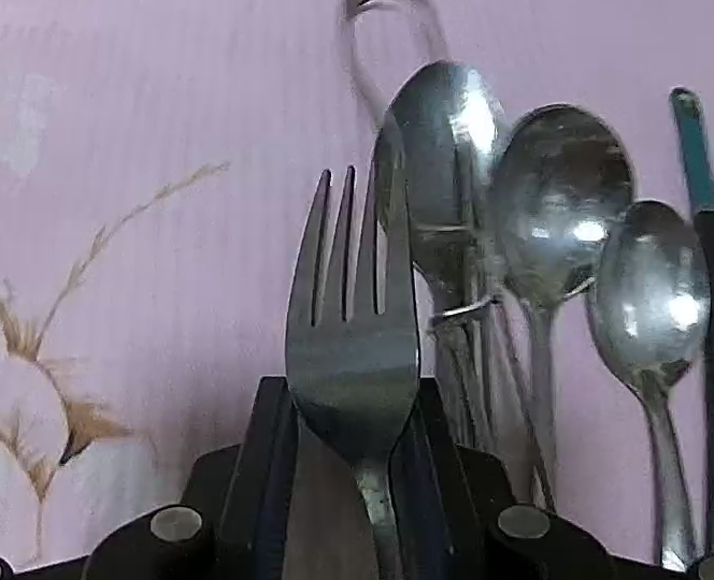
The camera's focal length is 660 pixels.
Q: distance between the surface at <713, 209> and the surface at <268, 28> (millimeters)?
133 millimetres

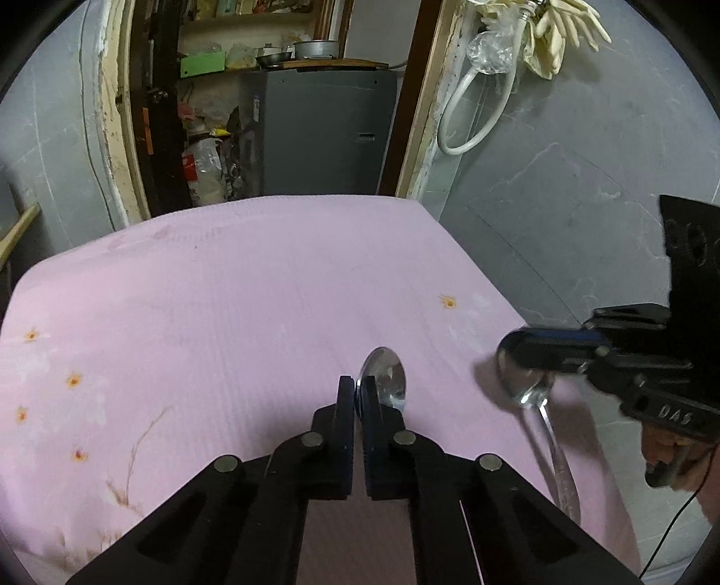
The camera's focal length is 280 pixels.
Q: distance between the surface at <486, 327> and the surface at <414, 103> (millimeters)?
650 millimetres

